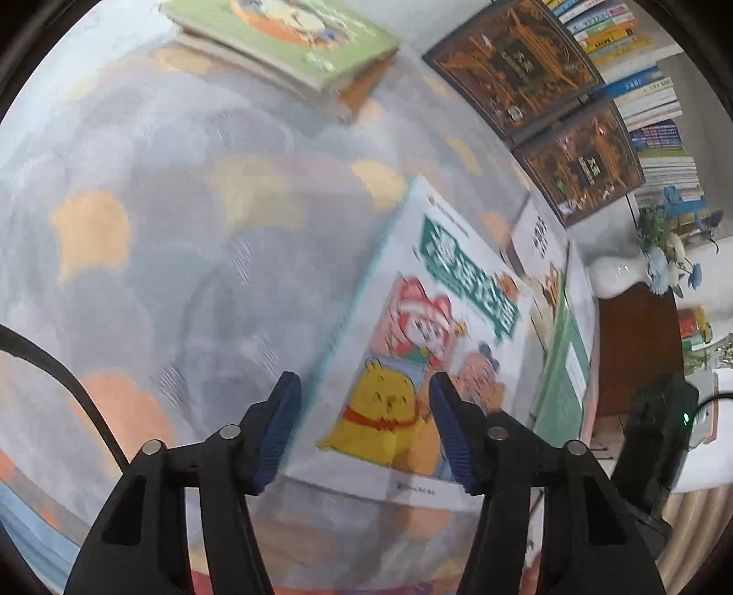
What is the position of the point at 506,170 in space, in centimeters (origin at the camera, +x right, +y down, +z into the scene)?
(19.7, -19.0, 32.3)

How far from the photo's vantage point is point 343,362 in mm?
139

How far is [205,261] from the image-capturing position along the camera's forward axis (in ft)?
0.361

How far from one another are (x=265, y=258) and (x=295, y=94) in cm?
13.1

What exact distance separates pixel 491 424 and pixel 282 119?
0.637 ft

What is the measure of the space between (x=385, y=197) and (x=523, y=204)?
0.260 meters

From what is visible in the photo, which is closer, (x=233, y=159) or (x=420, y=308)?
(x=233, y=159)

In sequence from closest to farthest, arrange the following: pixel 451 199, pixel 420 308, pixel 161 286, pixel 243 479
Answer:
pixel 243 479 → pixel 161 286 → pixel 420 308 → pixel 451 199

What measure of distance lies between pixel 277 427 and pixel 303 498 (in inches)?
2.48

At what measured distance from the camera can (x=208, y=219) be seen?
0.371ft

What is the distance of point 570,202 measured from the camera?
392 millimetres

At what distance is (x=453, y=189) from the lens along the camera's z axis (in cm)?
22.5

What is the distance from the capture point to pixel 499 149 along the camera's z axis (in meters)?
0.338

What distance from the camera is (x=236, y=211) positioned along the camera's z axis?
12.1cm

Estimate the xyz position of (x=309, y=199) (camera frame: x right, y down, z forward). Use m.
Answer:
(-0.031, -0.059, 0.145)

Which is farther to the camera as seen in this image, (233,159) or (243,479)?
(233,159)

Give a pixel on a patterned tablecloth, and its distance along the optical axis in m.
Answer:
(183, 238), 0.105 m

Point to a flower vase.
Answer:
[614,275]

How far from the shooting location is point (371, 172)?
0.174 m
